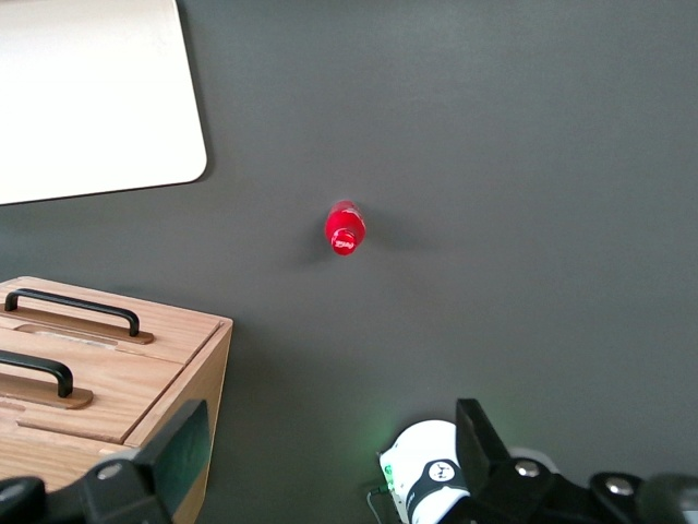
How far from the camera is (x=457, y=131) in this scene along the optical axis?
1.989 ft

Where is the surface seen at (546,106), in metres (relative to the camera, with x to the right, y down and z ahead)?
(0.278, -0.225, 0.601)

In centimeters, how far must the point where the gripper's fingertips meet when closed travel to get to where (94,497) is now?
8.0

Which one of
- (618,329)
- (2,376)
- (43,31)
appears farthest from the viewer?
(618,329)

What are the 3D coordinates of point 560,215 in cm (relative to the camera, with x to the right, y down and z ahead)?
(31.6, -7.2, 64.2)

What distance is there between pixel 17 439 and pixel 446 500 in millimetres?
507

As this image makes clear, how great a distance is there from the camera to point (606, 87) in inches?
23.48

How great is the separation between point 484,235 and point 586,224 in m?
0.159

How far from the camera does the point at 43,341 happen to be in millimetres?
478

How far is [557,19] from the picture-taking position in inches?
22.55

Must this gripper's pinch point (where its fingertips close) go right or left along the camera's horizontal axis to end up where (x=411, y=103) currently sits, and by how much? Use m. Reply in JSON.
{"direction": "right", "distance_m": 0.092}

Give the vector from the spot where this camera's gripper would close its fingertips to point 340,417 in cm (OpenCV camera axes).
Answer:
(-1.3, 21.3, 56.6)

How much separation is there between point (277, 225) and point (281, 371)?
9.64 inches

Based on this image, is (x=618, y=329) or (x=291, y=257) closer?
(x=291, y=257)

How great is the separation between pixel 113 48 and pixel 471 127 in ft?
1.673

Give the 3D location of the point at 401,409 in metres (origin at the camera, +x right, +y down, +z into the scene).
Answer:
(0.082, 0.253, 0.720)

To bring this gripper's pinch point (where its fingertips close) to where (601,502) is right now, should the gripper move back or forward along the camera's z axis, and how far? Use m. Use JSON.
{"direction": "back", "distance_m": 0.070}

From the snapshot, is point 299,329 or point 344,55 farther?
point 299,329

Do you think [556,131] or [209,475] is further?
[209,475]

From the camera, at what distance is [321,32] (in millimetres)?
571

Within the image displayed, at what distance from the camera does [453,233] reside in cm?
64.4

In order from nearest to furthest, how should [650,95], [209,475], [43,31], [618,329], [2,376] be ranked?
[2,376], [43,31], [650,95], [618,329], [209,475]

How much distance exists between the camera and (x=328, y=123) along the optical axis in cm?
60.1

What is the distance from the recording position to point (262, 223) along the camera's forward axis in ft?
2.081

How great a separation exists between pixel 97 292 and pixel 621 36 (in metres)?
0.853

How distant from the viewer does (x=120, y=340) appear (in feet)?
1.705

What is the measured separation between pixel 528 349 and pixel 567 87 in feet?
1.340
